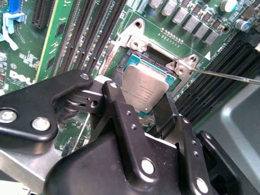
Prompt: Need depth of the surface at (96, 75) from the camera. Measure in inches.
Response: 5.9 in

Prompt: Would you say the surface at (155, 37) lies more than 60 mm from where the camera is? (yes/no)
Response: Yes

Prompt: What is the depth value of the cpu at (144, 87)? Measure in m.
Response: 0.145 m

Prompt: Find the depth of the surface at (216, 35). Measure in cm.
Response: 12.3 cm

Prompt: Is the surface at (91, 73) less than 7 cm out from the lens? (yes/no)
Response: No

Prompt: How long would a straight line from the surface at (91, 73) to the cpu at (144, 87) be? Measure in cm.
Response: 5.0 cm

